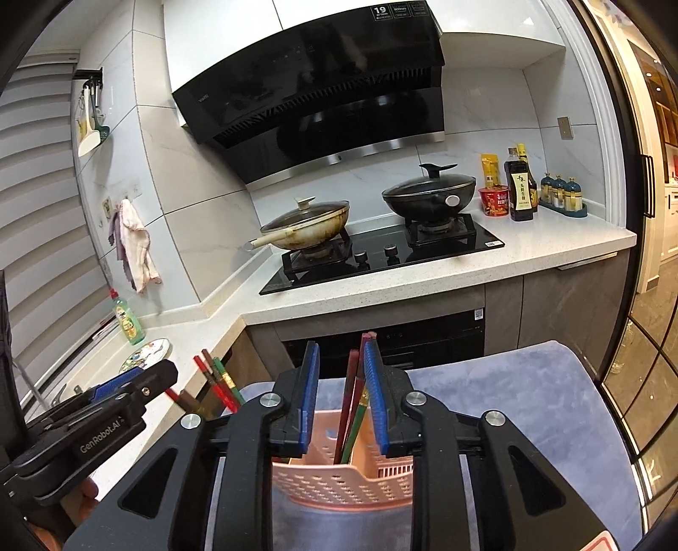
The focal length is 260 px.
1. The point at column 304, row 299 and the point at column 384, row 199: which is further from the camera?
The point at column 384, row 199.
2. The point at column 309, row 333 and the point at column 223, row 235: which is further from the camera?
The point at column 223, row 235.
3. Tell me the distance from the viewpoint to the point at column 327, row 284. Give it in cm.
Approx. 74.2 cm.
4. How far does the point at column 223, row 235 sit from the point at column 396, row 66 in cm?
Approx. 85.3 cm.
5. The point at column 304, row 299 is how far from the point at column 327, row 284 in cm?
Approx. 8.3 cm.
